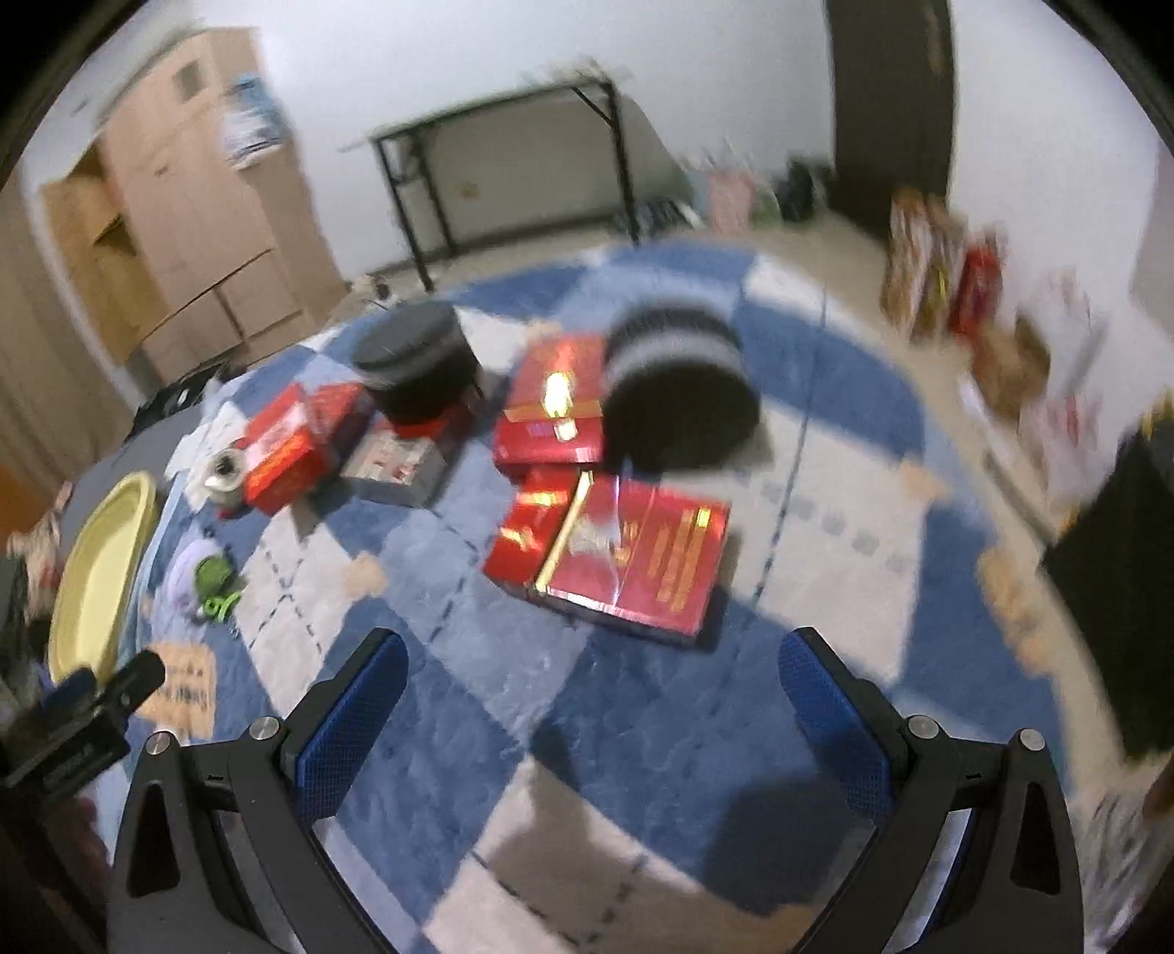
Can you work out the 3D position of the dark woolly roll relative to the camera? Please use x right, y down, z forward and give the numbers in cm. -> (4.6, -5.7, 22.1)
